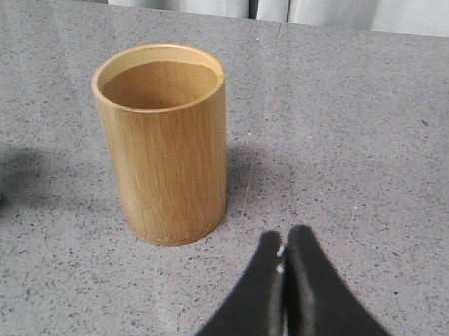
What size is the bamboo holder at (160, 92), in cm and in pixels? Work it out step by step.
True size ≈ 14.6 cm
Edge pixels: (148, 44), (199, 238)
Size in pixels = √((199 − 148)² + (238 − 44)²) = 201 px
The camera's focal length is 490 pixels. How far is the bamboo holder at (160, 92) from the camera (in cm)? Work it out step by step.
Depth = focal length × true size ÷ size in pixels = 490 × 14.6 ÷ 201 = 35.6 cm
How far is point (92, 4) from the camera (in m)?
0.653
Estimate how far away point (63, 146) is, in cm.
44.2
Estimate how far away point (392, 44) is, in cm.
62.4
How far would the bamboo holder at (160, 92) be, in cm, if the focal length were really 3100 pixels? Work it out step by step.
Depth = focal length × true size ÷ size in pixels = 3100 × 14.6 ÷ 201 = 225.2 cm
